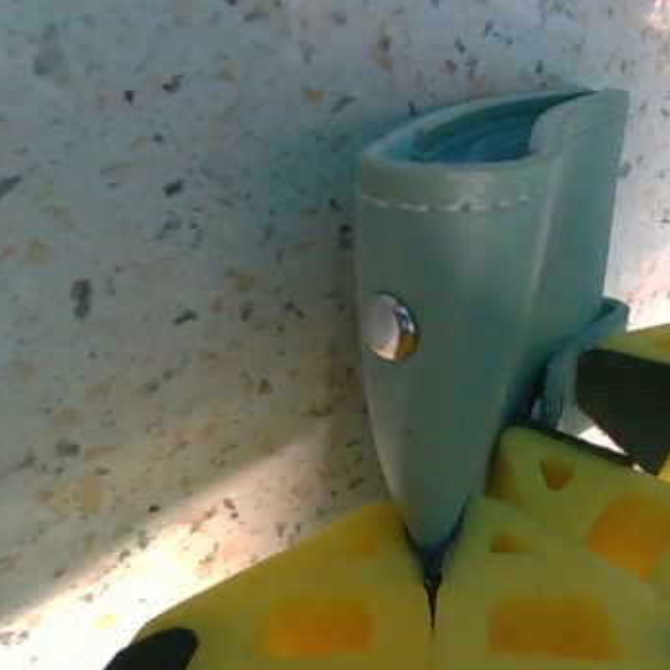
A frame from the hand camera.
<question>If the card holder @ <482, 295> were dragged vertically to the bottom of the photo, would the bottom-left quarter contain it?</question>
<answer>no</answer>
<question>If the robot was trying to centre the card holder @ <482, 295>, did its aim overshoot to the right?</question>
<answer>no</answer>
